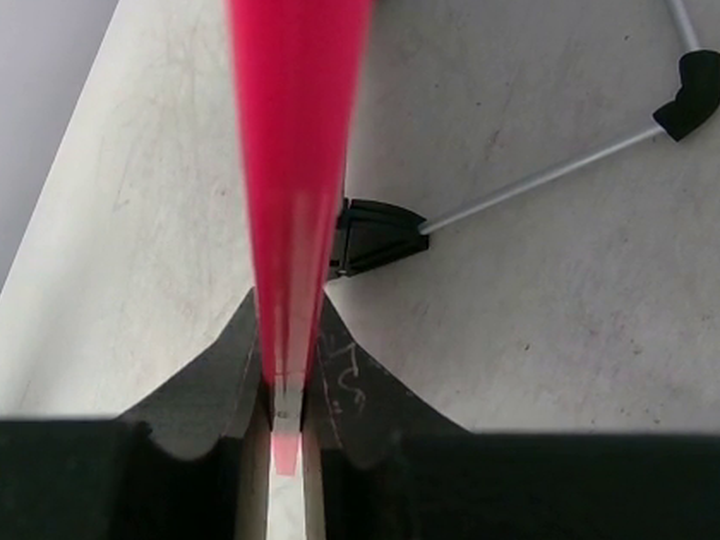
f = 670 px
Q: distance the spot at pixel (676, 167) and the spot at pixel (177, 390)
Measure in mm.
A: 162 millimeters
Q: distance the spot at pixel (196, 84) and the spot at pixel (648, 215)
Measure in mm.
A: 356 millimeters
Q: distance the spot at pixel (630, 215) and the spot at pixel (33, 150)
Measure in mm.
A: 721 millimeters
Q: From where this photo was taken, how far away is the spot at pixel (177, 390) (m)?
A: 0.090 meters
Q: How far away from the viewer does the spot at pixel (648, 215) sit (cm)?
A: 19.8 centimeters
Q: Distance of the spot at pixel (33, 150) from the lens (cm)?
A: 74.2 centimeters
